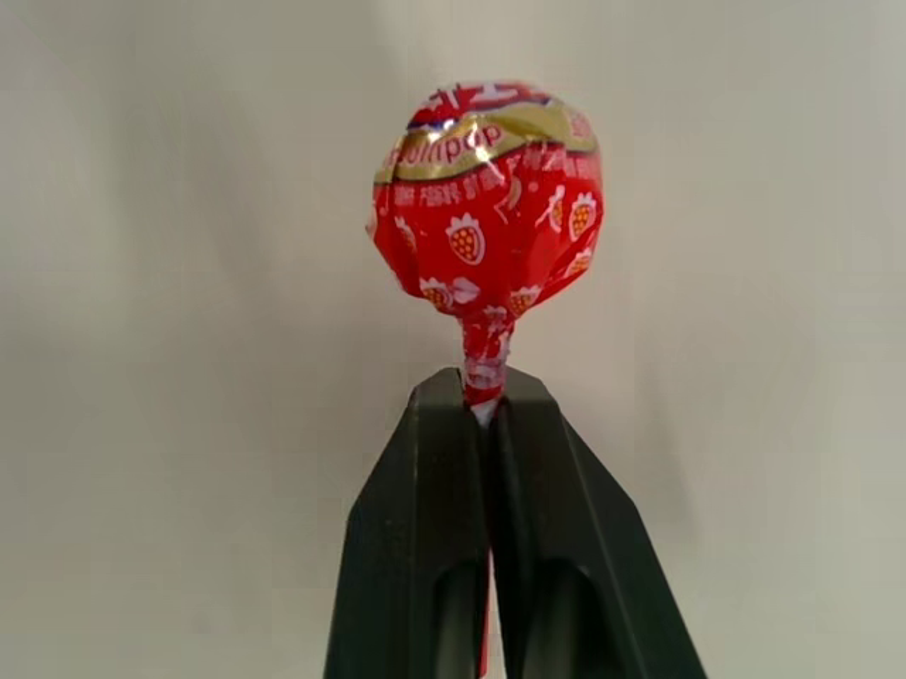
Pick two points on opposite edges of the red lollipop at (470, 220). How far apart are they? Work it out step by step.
True size ≈ 2.8 cm
Endpoints: (385, 162), (566, 287)
Apparent size = √((566 - 385)² + (287 - 162)²) = 220 px
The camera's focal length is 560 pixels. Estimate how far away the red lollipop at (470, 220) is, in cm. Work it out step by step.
Distance from the camera = focal length · true size / apparent size = 560 · 2.8 / 220 = 7.1 cm
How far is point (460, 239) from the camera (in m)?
0.068
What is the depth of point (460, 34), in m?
0.106
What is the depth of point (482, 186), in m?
0.066
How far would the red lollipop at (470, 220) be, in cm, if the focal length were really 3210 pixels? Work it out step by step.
Distance from the camera = focal length · true size / apparent size = 3210 · 2.8 / 220 = 40.9 cm
